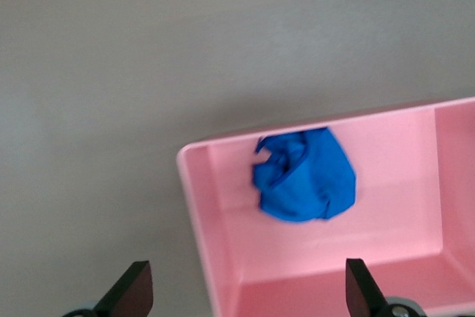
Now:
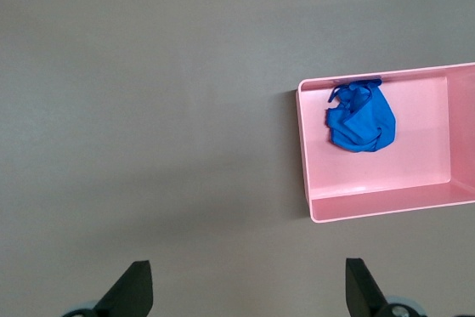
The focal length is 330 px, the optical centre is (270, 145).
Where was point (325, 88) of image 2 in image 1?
[248, 134]
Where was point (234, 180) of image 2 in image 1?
hidden
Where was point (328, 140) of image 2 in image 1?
[258, 206]
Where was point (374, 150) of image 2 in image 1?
[325, 217]
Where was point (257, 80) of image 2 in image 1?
[149, 128]
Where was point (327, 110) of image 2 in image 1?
[253, 166]
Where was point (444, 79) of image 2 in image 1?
[430, 108]
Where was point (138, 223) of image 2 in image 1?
out of view
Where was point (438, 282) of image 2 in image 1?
out of view
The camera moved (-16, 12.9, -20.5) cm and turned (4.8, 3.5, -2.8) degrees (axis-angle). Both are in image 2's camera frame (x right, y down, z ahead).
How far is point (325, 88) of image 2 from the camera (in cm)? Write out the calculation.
Match in image 1: (248, 134)
Lens distortion: small
Without the rotation = (248, 134) rotated by (-4.8, -3.5, 2.8) degrees = (228, 160)
Disparity in x = 228 − 325 = -97 px
Pixels from centre = 228 − 270 = -42 px
Depth = (focal length × move right − pixels from centre × move ahead) ÷ disparity = (330 × (-16) − (-42) × (-20.5)) ÷ (-97) = (-5280 − 861) ÷ (-97) = -6141 ÷ (-97) = 63.3 cm
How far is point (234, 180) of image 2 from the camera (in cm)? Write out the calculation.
Match in image 1: hidden, so can't triangulate
Depth by eye ≈ 64.7 cm
